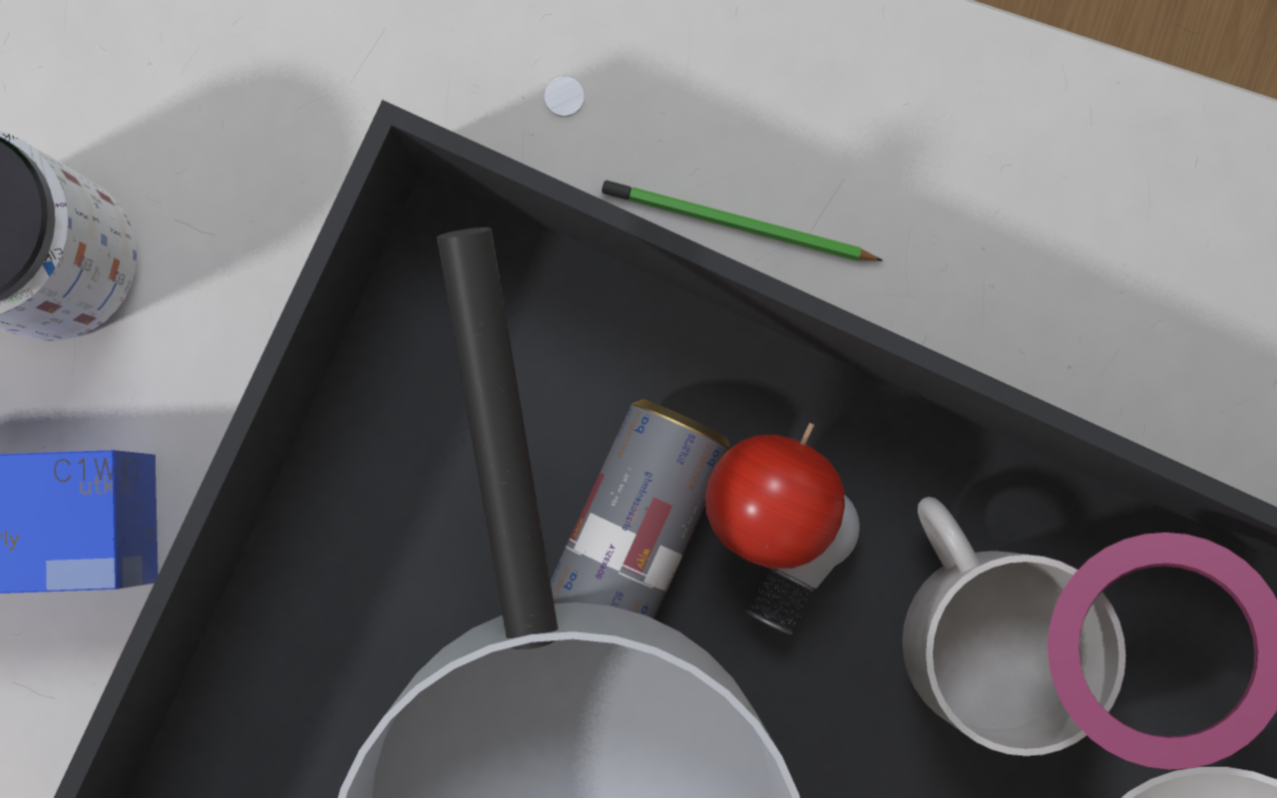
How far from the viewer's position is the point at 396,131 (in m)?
0.869

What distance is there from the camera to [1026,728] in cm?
94.1

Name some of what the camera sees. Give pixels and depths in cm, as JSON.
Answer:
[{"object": "coin", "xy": [564, 96], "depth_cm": 97.6}, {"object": "can", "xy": [639, 512], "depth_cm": 91.1}]

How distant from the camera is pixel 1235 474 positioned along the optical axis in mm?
967

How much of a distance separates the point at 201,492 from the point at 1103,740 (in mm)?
410

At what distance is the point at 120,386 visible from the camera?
38.21 inches

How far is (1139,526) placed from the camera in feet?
3.160

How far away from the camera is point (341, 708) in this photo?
959 millimetres

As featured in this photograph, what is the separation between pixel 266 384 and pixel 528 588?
0.158 metres

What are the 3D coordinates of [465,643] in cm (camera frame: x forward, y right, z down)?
(84.3, -7.6, 10.7)

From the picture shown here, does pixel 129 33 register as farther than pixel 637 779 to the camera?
Yes

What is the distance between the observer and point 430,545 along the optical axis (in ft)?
3.160

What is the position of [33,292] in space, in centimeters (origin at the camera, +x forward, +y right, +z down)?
(85.0, -26.6, -4.7)

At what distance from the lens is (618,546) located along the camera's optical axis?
2.986 ft

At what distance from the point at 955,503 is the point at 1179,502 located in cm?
11.1

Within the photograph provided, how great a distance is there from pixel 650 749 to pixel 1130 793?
220 mm

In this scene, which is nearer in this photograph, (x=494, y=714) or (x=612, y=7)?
(x=494, y=714)
